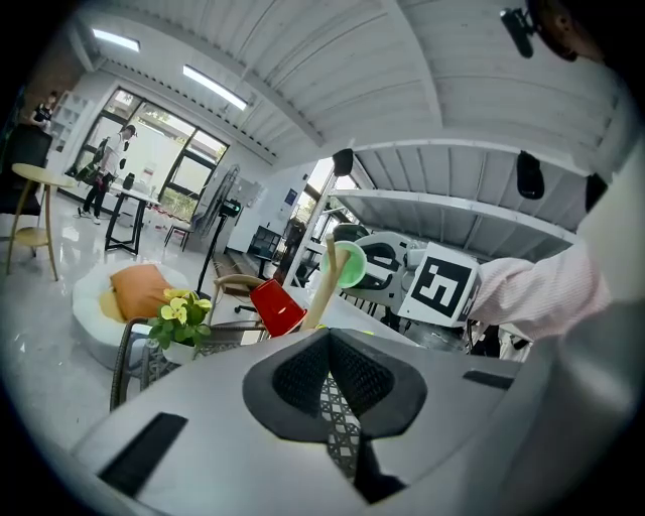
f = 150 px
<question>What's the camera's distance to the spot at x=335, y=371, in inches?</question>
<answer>3.8</answer>
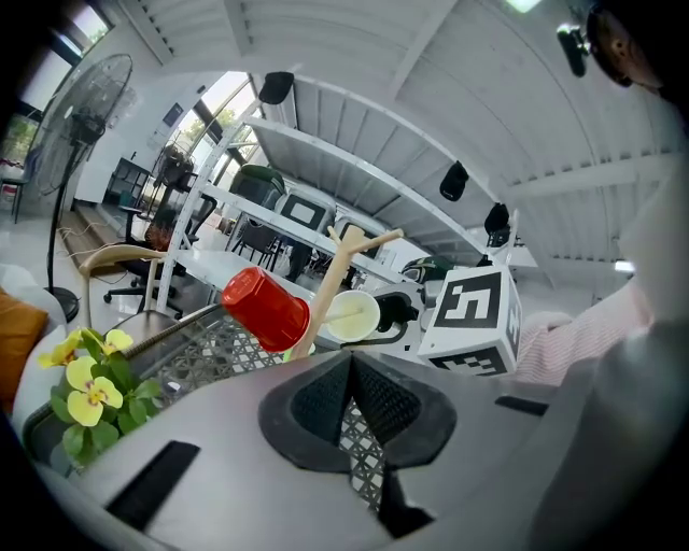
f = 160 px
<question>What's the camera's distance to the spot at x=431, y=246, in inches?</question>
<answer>52.8</answer>
